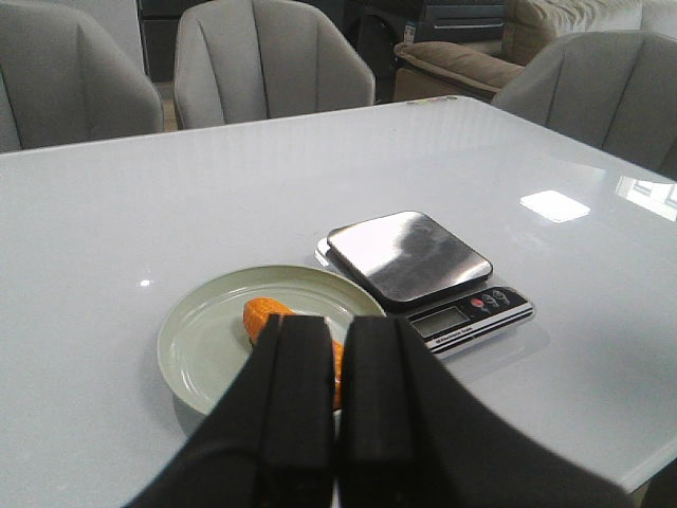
The distance between the lens and the spot at [544, 103] is 1165 millimetres.
In camera coordinates, the spot at [574, 332] has a depth of 517 millimetres.
Of the spot at [367, 181] and the spot at [250, 345], the one with the larger depth is the spot at [367, 181].
The camera is separated from the spot at [549, 423] by 420 millimetres.
